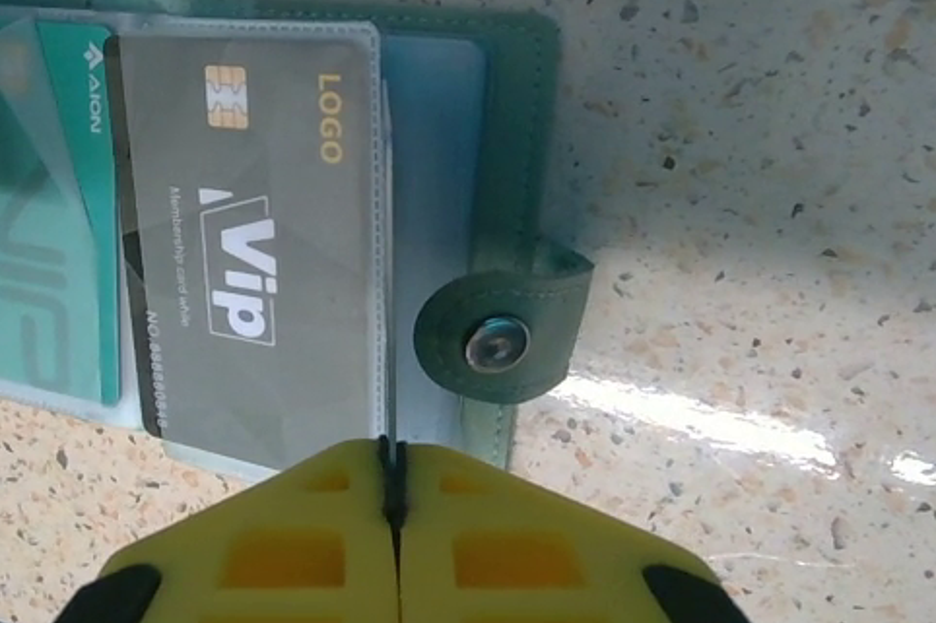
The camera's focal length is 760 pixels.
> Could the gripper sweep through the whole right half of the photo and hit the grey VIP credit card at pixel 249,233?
no
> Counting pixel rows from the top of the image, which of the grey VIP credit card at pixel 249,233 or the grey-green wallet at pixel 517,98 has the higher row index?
the grey VIP credit card
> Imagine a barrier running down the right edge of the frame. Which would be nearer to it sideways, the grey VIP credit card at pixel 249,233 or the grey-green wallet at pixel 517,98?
the grey-green wallet
